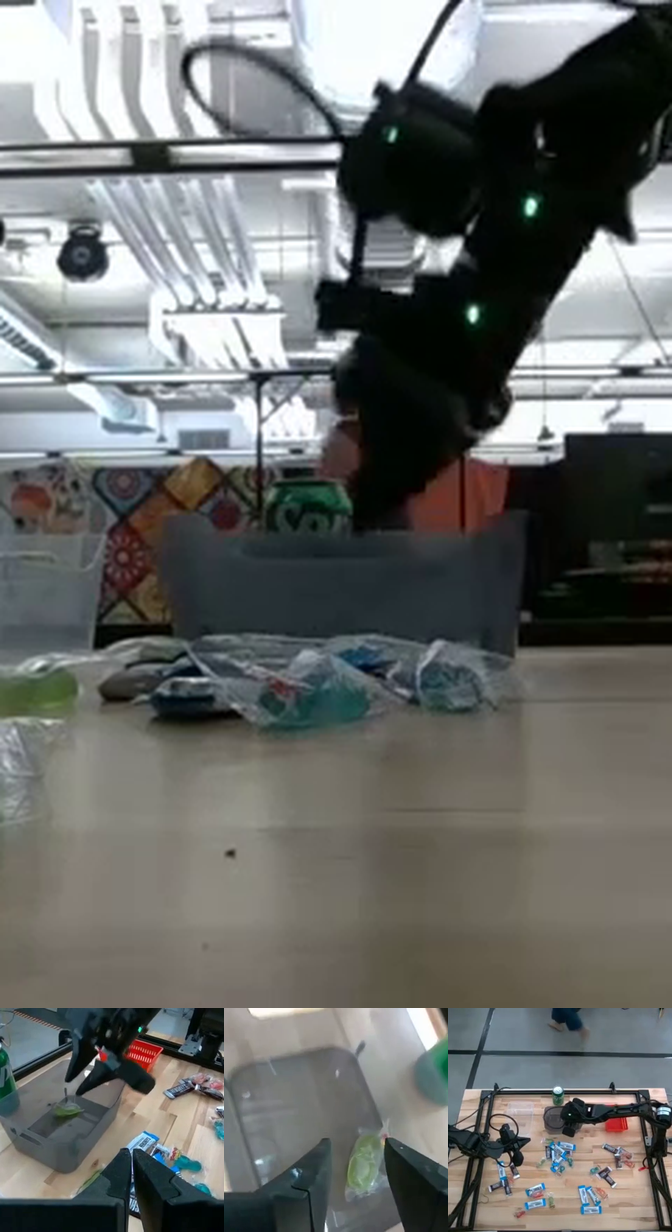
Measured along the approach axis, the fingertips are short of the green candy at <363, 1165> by 0.05 m.
